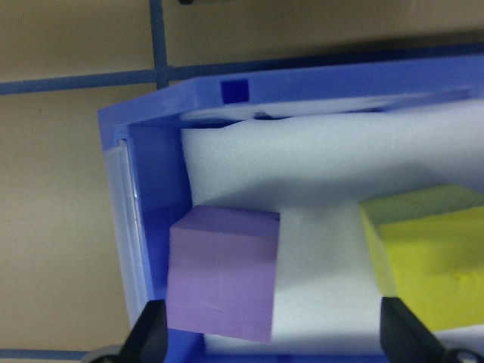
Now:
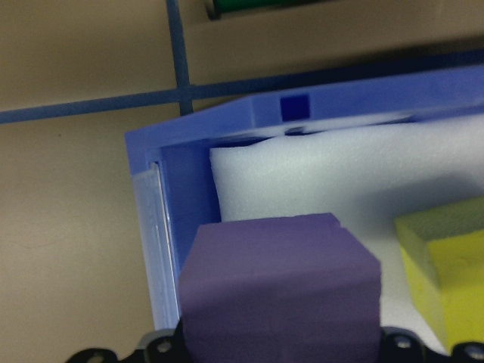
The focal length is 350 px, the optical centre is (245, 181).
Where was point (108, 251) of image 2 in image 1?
[85, 226]
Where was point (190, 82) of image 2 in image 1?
[168, 64]
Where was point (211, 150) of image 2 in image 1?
[182, 130]
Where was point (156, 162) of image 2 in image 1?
[124, 140]
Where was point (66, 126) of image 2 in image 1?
[46, 102]
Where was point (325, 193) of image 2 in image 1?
[293, 177]
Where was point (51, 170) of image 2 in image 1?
[31, 145]
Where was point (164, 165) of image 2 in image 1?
[131, 142]
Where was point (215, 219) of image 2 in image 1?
[186, 198]
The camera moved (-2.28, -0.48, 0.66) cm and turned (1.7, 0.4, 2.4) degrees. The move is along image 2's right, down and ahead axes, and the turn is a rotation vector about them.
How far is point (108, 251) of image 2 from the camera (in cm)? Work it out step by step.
Same point in image 1: (85, 226)
Lens distortion: small
Corrected for the turn = (85, 226) rotated by (-1.7, -0.4, -2.4) degrees = (84, 244)
Disparity in x = 84 - 108 = -24 px
Pixels from centre = 84 - 245 = -161 px
Depth = (focal length * move right - pixels from centre * move ahead) / disparity = (350 * (-2.28) - (-161) * 0.66) / (-24) = (-798 - (-106.26)) / (-24) = -691.74 / (-24) = 28.8 cm
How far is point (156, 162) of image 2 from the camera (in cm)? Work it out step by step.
Same point in image 1: (124, 140)
Lens distortion: small
Corrected for the turn = (124, 140) rotated by (-1.7, -0.4, -2.4) degrees = (120, 156)
Disparity in x = 120 - 156 = -36 px
Pixels from centre = 120 - 245 = -125 px
Depth = (focal length * move right - pixels from centre * move ahead) / disparity = (350 * (-2.28) - (-125) * 0.66) / (-36) = (-798 - (-82.5)) / (-36) = -715.5 / (-36) = 19.9 cm
